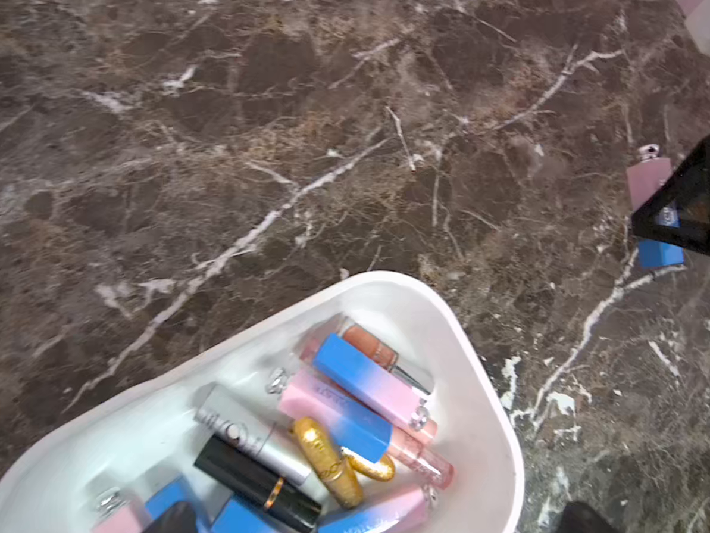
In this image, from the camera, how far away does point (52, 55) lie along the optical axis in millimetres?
291

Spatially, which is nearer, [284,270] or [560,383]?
[284,270]

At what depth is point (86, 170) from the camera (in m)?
0.275

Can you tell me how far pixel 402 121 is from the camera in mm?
339

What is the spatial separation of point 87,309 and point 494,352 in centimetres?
28.1

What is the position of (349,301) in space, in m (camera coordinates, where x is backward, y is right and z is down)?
(-0.247, -0.003, 0.021)

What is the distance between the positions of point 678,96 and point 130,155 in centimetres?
53.6

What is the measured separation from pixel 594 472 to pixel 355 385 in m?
0.217

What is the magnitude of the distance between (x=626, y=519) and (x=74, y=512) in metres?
0.383

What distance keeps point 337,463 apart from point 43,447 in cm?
13.7

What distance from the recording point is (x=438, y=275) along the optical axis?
0.311 m

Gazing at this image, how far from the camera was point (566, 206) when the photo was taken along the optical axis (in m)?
0.356

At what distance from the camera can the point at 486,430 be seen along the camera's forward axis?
0.239 metres

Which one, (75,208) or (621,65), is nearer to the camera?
(75,208)

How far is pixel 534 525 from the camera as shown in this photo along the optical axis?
0.911 feet

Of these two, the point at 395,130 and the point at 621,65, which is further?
the point at 621,65

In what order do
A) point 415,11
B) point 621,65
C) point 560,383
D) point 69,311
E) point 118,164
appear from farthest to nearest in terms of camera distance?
1. point 621,65
2. point 415,11
3. point 560,383
4. point 118,164
5. point 69,311

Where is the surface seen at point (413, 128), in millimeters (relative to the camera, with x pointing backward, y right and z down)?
(-340, 50, -106)

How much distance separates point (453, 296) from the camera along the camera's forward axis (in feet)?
1.016

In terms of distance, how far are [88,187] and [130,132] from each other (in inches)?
1.76

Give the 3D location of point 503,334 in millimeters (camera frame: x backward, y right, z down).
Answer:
(-311, 119, 52)

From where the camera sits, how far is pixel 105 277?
0.261 meters

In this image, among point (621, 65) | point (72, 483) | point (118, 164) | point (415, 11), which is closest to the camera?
point (72, 483)
